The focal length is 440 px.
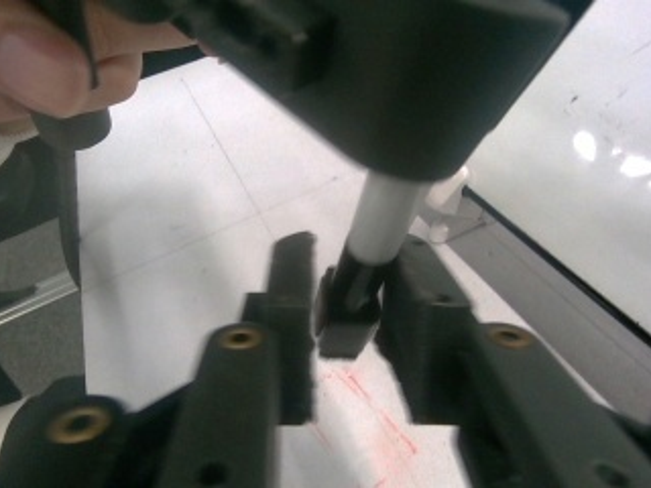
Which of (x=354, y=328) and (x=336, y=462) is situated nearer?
(x=354, y=328)

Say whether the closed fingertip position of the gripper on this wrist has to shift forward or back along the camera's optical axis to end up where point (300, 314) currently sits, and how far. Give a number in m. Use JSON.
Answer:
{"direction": "back", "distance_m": 0.036}

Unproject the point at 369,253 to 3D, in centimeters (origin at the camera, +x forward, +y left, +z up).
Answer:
(8.1, -0.8, -0.2)

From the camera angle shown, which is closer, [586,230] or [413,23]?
[413,23]

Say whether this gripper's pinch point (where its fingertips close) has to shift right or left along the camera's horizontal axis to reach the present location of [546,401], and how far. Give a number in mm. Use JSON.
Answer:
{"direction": "right", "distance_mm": 24}

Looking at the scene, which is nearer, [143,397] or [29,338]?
[143,397]

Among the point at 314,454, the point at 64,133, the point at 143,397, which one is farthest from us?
the point at 143,397

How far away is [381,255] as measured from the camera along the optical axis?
81 millimetres

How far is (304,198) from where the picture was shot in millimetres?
259

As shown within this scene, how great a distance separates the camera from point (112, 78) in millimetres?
131

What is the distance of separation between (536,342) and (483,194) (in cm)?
12.6

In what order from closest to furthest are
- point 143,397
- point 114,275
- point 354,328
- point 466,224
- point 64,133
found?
point 354,328 → point 64,133 → point 143,397 → point 466,224 → point 114,275

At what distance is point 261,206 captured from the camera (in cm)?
26.0

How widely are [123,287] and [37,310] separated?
1.236 meters

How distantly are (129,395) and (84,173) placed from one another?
0.652 feet

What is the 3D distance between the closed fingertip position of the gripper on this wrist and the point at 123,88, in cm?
9.1

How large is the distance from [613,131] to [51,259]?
1.543 metres

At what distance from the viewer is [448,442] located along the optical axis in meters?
0.155

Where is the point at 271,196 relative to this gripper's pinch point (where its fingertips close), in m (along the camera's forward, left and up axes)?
(0.153, 0.037, 0.035)

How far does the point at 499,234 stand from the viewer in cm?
21.4

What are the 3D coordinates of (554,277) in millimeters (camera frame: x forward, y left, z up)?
(192, -98, -14)

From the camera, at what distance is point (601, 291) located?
0.148 metres

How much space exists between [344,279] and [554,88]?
0.141 m

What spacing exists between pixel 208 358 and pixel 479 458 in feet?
0.140

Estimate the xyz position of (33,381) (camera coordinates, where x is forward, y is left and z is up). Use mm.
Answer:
(1073, 731, -345)

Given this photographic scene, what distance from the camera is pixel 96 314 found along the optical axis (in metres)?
0.225

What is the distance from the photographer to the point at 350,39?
6.3 cm
